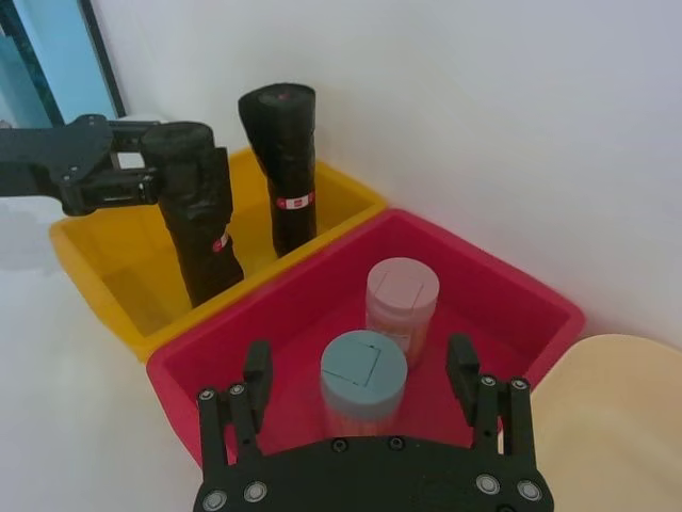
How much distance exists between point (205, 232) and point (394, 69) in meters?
0.190

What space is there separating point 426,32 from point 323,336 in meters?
0.242

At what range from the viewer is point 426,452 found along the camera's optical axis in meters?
0.106

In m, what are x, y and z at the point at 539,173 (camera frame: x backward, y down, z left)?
(-0.277, -0.055, -0.131)

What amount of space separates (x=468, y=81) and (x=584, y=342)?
187 millimetres

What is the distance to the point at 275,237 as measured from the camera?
39.9 cm

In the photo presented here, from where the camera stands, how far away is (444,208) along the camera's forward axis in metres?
0.349

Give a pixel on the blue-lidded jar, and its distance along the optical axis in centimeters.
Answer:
[362, 376], 23.2 centimeters

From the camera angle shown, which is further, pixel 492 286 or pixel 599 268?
pixel 492 286

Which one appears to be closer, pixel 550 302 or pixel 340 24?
pixel 550 302

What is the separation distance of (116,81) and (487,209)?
73.5 cm

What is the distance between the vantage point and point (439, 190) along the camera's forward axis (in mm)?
344

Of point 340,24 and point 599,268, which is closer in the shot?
point 599,268

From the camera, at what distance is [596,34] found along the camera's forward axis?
218mm

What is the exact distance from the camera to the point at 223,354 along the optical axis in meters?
0.290

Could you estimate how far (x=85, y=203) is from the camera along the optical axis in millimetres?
248

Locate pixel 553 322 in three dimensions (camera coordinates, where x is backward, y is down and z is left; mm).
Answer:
(-299, 48, -151)

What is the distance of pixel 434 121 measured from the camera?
31.9 cm
